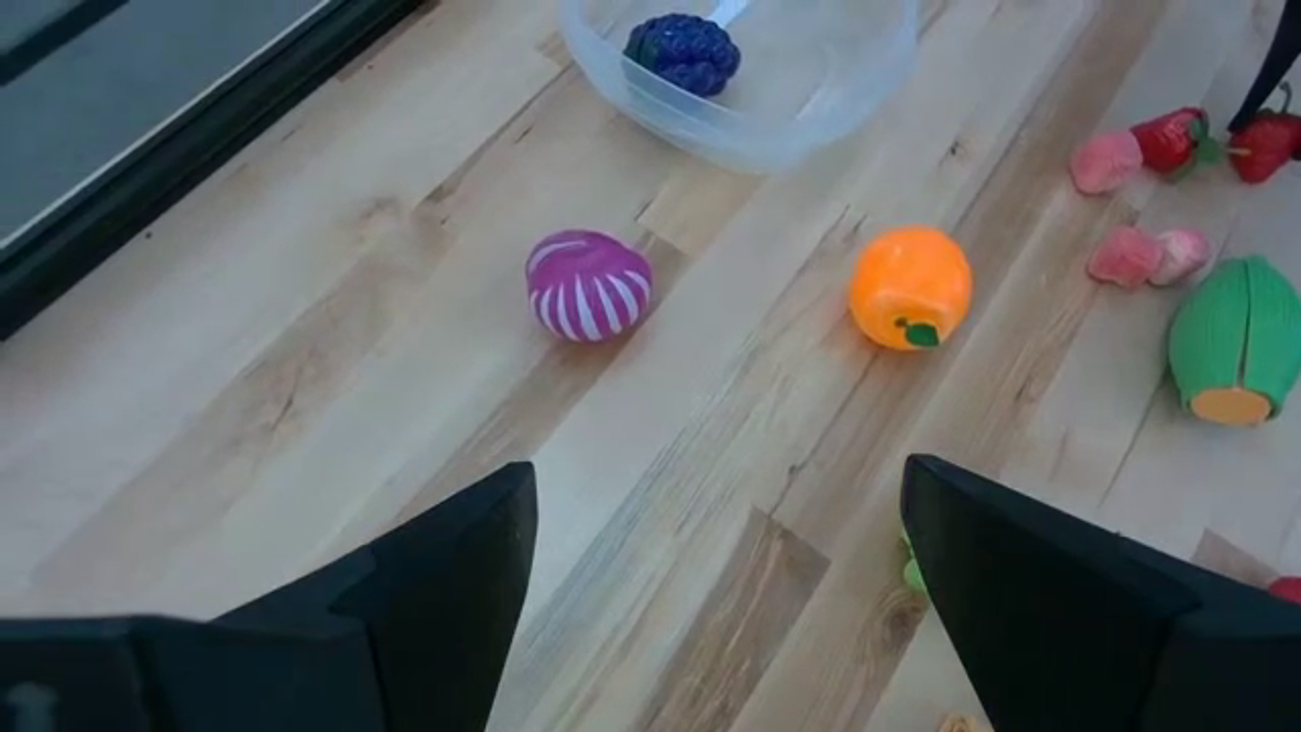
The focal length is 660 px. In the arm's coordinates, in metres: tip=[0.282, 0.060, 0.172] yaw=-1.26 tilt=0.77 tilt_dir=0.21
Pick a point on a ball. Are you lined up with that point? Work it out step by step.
Ball: at (590, 277)
Where the gripper would land if it went straight down: (643, 594)
Error right in the picture ≈ -0.025 m
Error up in the picture ≈ 0.121 m
Picture right, in the arm's axes = (cos(yaw), sin(yaw)) = (cos(-1.26), sin(-1.26)) = (0.306, -0.952)
Picture up, in the arm's axes = (-sin(yaw), cos(yaw)) = (0.952, 0.306)
Move = error right × picture right + error up × picture up = -0.025 × (0.306, -0.952) + 0.121 × (0.952, 0.306) = (0.108, 0.061) m
New position = tip + move = (0.282, 0.060) + (0.108, 0.061) = (0.390, 0.121) m
Length of the move = √(0.108² + 0.061²) = 0.124 m
Lined up (within 0.02 m)? 0.124 ≥ 0.02, so no
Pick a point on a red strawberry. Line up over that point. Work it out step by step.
Red strawberry: at (1175, 143)
Where the gripper would land if it went straight down: (643, 594)
Error right in the picture ≈ 0.280 m
Error up in the picture ≈ 0.224 m
Picture right, in the arm's axes = (cos(yaw), sin(yaw)) = (cos(-1.26), sin(-1.26)) = (0.306, -0.952)
Picture up, in the arm's axes = (-sin(yaw), cos(yaw)) = (0.952, 0.306)
Move = error right × picture right + error up × picture up = 0.280 × (0.306, -0.952) + 0.224 × (0.952, 0.306) = (0.299, -0.198) m
New position = tip + move = (0.282, 0.060) + (0.299, -0.198) = (0.581, -0.138) m
Length of the move = √(0.299² + (-0.198)²) = 0.359 m
Lined up already (within 0.02 m)? 0.359 ≥ 0.02, so no
